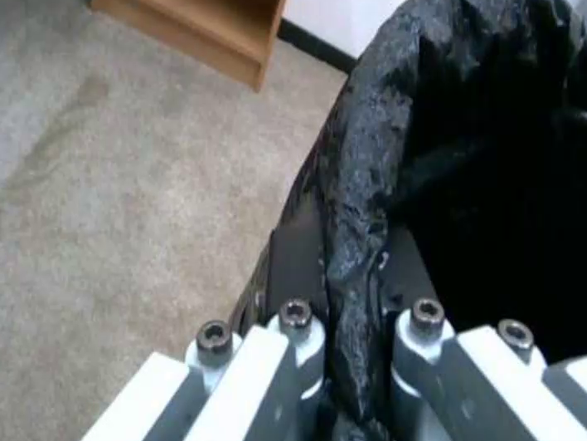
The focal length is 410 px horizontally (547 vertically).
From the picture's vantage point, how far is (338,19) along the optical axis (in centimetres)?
121.4

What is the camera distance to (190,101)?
0.837 m

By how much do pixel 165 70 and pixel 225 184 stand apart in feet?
0.923

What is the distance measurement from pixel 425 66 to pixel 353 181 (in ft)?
0.177

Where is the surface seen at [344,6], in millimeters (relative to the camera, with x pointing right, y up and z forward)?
(151, 473, 1197)

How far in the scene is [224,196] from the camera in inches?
27.79

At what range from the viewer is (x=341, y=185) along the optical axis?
11.0 centimetres

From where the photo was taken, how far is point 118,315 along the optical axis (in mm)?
495

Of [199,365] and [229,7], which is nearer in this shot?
[199,365]

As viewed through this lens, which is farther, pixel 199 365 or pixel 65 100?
pixel 65 100

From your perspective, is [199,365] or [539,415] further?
[199,365]

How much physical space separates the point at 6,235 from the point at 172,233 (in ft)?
0.664

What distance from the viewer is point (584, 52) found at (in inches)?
6.71

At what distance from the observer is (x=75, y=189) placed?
580 millimetres

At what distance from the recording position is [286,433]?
0.280ft

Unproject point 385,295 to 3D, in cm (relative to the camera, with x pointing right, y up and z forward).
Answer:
(2.2, -1.3, 9.6)

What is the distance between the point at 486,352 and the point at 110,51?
0.897 meters
